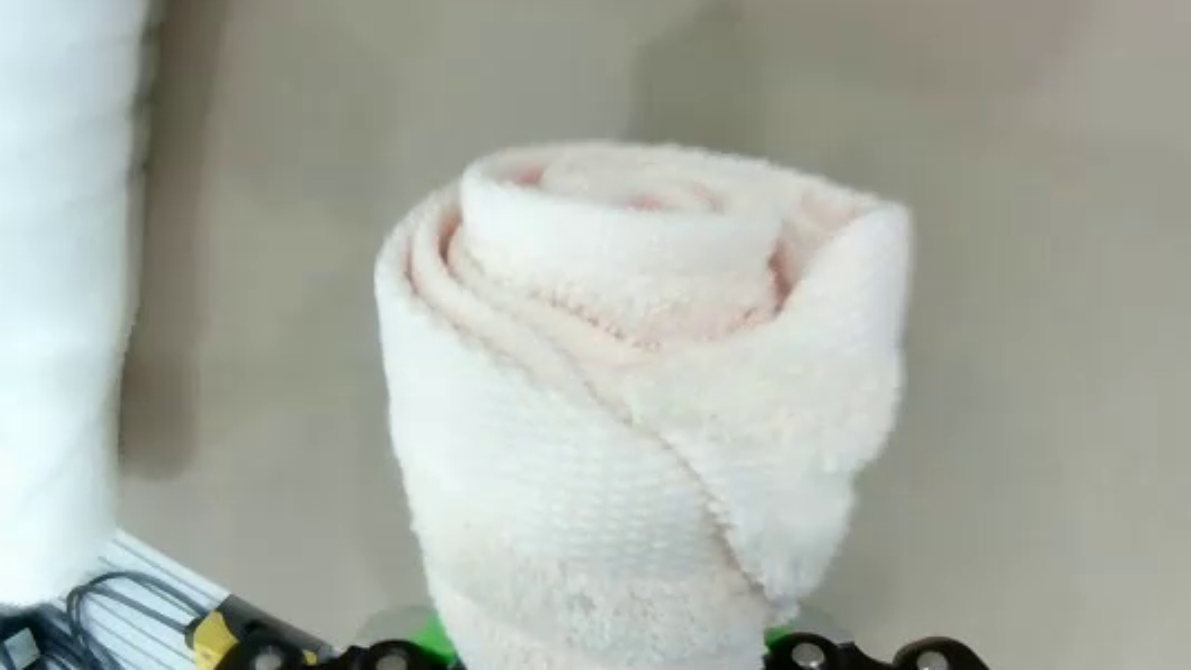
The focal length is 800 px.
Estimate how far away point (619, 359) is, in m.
0.086
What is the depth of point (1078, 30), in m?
0.148
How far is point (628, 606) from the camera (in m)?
0.089
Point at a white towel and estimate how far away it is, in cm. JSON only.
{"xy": [640, 341], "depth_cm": 8.7}
